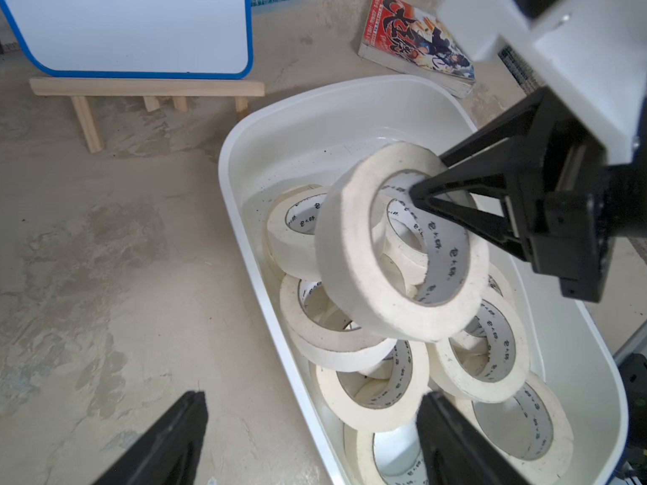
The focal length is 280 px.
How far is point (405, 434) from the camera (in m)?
0.321
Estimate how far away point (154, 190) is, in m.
0.342
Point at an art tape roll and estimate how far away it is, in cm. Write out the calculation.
Position in the image: (428, 318)
Edges: (353, 167), (444, 339)
Size in pixels = √((444 − 353)² + (339 − 167)²) = 195 px
Physical size ≈ 10.7 cm
Distance from the camera = focal length × physical size ÷ size in pixels = 280 × 10.7 ÷ 195 = 15.4 cm
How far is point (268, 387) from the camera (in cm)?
30.8
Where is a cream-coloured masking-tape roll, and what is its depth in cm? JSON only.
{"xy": [490, 385], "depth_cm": 27.2}
